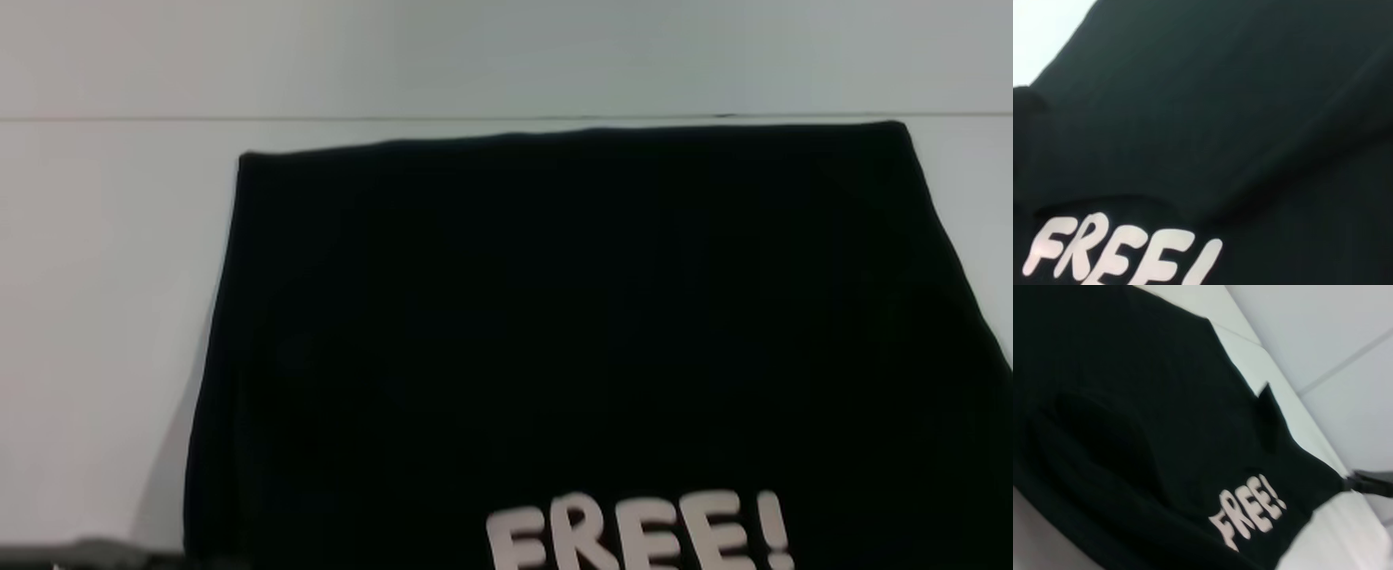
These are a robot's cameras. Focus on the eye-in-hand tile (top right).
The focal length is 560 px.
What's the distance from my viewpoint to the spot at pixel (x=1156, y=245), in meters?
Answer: 0.346m
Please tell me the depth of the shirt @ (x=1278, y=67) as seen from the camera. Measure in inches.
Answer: 15.5in
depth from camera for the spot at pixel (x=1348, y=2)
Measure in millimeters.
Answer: 389mm
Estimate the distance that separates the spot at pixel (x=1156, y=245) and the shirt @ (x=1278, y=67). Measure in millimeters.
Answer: 150mm
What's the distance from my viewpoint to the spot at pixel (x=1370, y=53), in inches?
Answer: 13.6in
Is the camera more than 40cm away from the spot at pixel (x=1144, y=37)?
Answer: Yes
